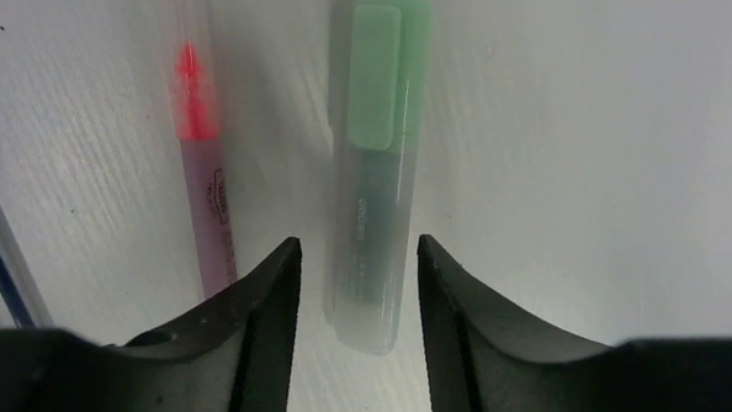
**To check whether a tray fits between them, you run a ruler from the dark blue pen at (3,276) toward the pink pen at (189,32). Which way in the picture does it point, left or right?
1. left 2. right**
2

**Counting items across the picture from one side, which side, right or left, should you count from for the dark blue pen at (3,276) to be counted after the pink pen at (189,32)?
1. left 2. right**
2

